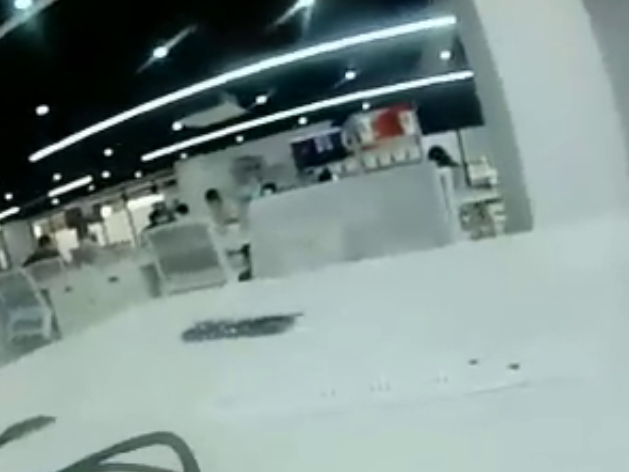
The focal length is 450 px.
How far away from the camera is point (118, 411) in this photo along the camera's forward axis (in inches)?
13.85

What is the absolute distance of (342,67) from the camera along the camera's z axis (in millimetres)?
4861

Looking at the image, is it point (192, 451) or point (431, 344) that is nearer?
point (192, 451)

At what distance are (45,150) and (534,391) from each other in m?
5.363

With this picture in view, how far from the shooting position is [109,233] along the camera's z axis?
4.380m

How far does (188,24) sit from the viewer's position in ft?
12.619

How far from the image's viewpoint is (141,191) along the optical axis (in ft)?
14.503

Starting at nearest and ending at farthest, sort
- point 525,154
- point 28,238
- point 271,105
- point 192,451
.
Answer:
1. point 192,451
2. point 525,154
3. point 28,238
4. point 271,105

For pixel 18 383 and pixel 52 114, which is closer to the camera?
pixel 18 383

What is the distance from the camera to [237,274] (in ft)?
8.254

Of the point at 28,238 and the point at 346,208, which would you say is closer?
the point at 346,208

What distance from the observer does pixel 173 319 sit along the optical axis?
71.9 centimetres

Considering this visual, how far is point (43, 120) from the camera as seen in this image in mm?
4286

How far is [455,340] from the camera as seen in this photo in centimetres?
37.7

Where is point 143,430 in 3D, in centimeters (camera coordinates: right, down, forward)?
(-12.7, 14.9, 30.6)

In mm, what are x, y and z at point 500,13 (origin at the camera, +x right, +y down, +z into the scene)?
(1106, -1252, 2198)

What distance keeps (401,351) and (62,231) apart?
15.686ft

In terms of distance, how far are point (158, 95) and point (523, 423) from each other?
16.128 feet

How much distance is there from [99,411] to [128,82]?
4916 mm

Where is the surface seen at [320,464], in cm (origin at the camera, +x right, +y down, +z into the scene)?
(0.8, 12.7, 23.2)

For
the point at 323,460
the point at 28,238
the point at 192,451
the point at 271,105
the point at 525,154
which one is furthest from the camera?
the point at 271,105

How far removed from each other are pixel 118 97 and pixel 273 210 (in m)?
4.350

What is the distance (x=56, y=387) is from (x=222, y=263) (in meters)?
1.889
